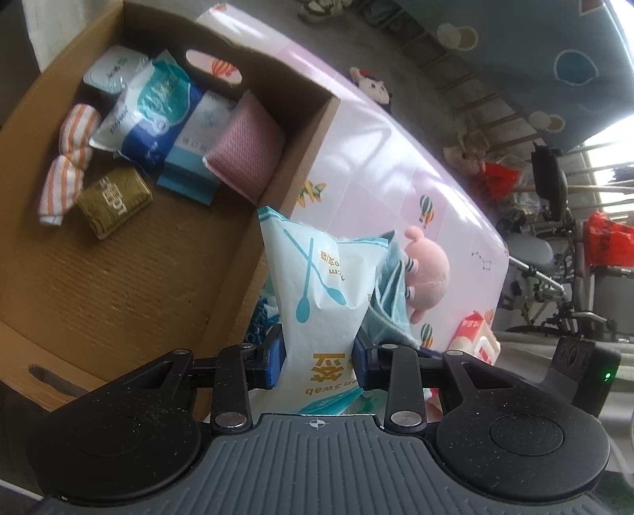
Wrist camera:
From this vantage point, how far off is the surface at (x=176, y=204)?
Approx. 29.5 cm.
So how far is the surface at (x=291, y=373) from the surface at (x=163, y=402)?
Approx. 6.5 cm.
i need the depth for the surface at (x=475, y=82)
Approx. 107.5 cm.
